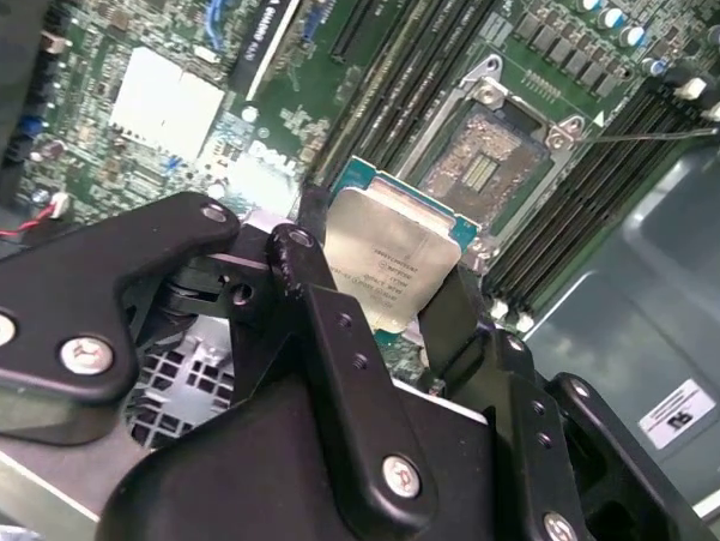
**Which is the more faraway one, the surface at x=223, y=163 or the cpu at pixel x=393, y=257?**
The surface at x=223, y=163.

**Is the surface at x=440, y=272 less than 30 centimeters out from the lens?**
Yes.

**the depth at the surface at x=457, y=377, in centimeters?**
12.4 centimeters.

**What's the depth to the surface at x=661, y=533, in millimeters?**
86 millimeters.

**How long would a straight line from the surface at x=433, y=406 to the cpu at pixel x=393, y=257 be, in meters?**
0.064 meters.

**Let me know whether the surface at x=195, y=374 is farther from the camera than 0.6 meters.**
No.

